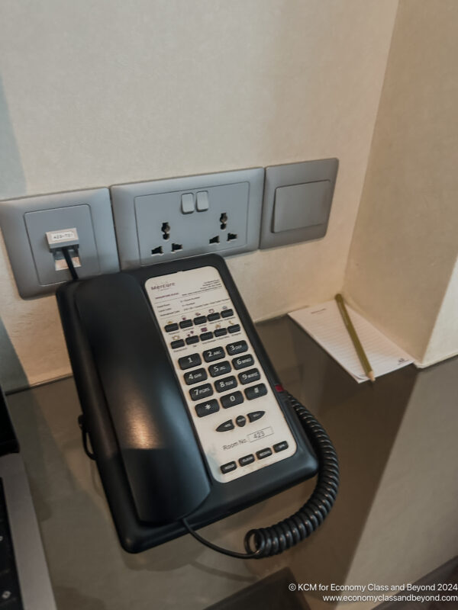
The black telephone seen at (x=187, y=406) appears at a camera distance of 45.6 cm.
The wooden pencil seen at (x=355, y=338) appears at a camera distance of 61.2 cm.
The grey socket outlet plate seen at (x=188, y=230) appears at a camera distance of 53.1 cm.
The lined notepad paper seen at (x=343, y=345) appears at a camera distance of 60.8 cm.
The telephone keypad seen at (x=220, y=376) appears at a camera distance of 47.5 cm.
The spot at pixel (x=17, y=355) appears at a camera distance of 51.6 cm.
